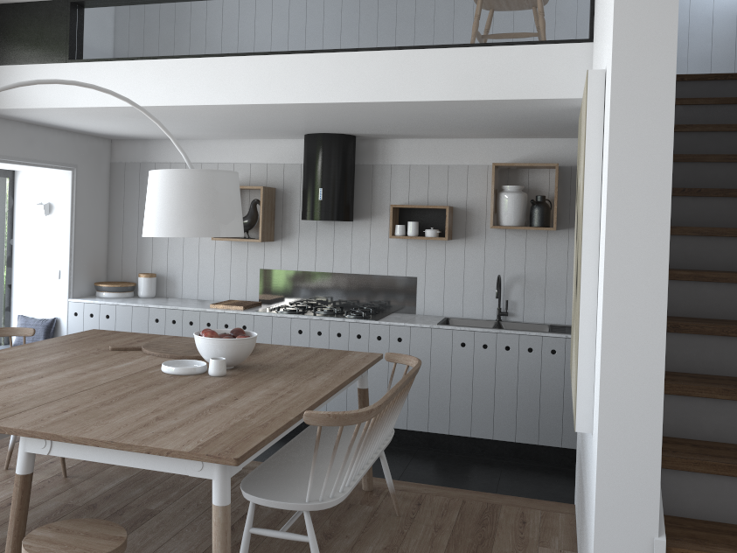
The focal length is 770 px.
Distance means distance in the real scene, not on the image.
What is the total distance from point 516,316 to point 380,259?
1.14m

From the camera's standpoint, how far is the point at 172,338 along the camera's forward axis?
4.57 m

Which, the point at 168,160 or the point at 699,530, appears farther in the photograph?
the point at 168,160

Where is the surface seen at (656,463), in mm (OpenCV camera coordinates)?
(834, 539, 2361)

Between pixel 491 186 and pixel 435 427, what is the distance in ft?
5.88

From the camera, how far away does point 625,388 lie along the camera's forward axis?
237 centimetres

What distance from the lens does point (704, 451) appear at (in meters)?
2.71

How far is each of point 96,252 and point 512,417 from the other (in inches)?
149

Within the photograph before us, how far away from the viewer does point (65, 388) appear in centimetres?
318

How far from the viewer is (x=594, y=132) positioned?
2628mm

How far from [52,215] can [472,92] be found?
3.94 m

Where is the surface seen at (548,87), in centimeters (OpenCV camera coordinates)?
(94, -99, 406)

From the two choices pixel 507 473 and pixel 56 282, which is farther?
pixel 56 282

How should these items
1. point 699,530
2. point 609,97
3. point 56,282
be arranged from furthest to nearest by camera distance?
point 56,282 > point 699,530 > point 609,97

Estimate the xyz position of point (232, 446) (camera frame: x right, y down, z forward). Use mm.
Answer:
(-434, 545, 2494)

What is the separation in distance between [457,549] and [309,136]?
339cm

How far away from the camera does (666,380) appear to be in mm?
2935

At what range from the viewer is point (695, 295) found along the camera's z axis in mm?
3359

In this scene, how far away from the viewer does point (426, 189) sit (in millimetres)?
6156

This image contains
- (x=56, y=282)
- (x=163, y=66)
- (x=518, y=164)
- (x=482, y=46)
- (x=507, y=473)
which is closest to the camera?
(x=482, y=46)

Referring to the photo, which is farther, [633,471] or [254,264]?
[254,264]

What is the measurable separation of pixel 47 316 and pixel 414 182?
3.29 m

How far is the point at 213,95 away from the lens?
14.8ft
